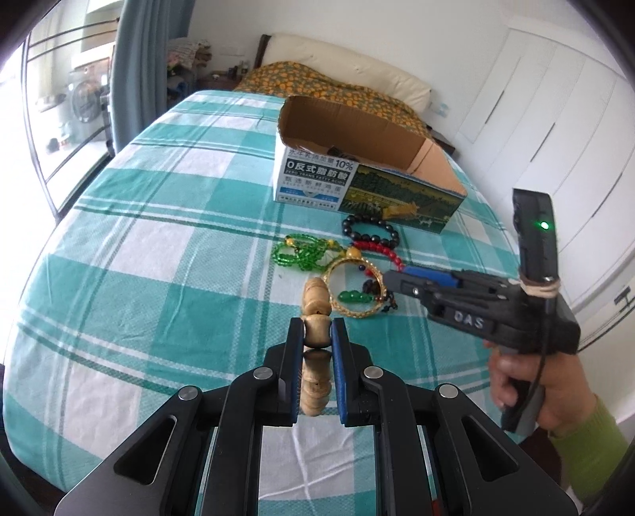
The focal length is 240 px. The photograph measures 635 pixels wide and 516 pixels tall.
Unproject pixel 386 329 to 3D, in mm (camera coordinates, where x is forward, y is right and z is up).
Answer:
(234, 71, -67)

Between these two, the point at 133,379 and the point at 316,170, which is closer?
the point at 133,379

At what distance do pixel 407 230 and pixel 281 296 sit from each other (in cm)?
22.5

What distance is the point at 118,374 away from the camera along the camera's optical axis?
0.13 metres

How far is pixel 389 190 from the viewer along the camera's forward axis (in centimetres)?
29.7

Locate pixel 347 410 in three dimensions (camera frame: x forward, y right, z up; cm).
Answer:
(6.5, 1.0, -4.5)

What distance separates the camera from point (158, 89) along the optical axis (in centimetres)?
114.7

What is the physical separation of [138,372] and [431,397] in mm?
198

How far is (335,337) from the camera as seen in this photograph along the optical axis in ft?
0.34

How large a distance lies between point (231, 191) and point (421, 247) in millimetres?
275

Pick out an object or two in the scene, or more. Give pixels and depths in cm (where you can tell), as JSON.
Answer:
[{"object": "green sleeve", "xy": [587, 444]}, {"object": "bed", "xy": [158, 246], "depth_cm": 21.6}, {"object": "wooden bead bracelet", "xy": [316, 313]}]

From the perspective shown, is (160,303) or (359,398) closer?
(359,398)

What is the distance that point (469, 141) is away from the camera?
2.13 metres

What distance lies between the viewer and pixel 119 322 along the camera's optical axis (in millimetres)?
158

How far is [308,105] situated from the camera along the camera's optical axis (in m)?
0.37

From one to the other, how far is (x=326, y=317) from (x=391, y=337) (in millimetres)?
136

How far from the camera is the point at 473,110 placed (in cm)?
200.2

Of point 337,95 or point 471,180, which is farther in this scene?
point 471,180
